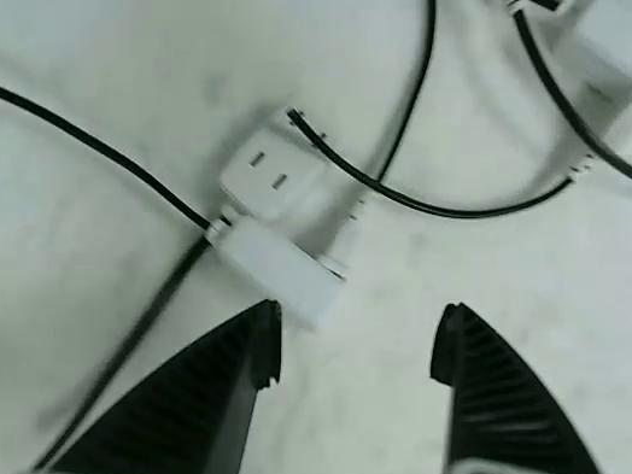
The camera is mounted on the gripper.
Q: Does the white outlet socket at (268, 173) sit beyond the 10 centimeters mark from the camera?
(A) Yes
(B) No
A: A
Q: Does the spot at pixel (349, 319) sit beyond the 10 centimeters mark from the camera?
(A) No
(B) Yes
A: B
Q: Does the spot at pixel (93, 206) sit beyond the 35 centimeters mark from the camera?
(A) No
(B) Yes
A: A
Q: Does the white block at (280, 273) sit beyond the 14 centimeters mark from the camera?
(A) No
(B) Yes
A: B
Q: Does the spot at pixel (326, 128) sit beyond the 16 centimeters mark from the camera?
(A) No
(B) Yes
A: B
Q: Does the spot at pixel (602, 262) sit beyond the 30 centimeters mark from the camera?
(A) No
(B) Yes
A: A
